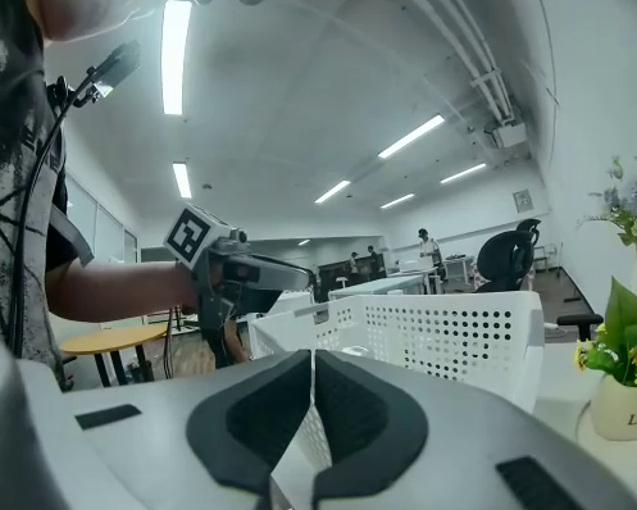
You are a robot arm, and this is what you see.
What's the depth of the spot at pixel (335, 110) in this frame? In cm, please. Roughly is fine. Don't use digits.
Two hundred eighty-eight centimetres.
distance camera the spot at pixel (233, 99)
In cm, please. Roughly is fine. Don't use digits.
Two hundred twenty-nine centimetres.
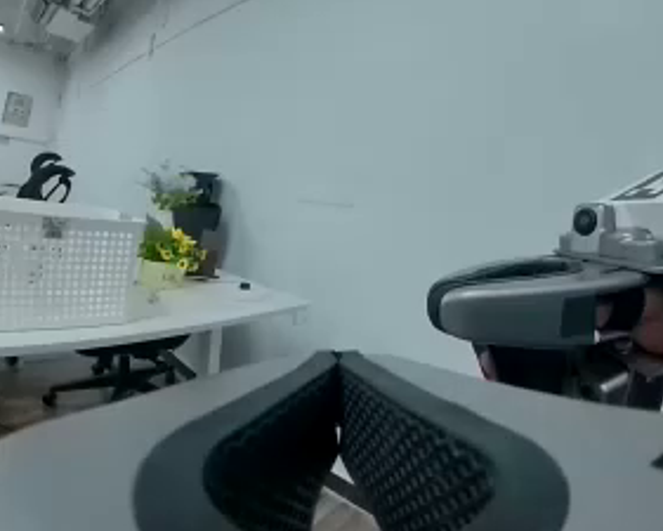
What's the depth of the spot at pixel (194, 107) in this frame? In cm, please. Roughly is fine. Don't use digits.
One hundred ninety-one centimetres.
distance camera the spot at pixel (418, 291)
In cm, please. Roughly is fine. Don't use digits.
One hundred ten centimetres.
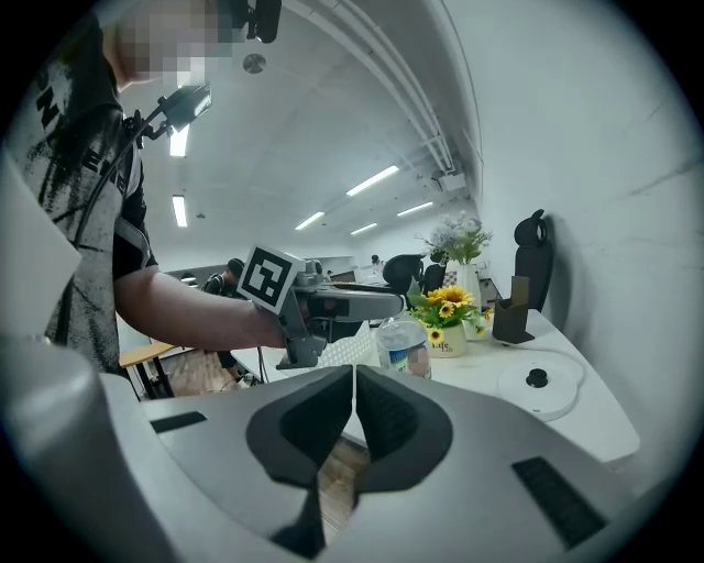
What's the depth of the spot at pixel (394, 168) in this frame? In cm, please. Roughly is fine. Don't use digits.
Two hundred sixty-seven centimetres.
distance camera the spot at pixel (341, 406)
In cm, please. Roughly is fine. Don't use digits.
Nine centimetres.
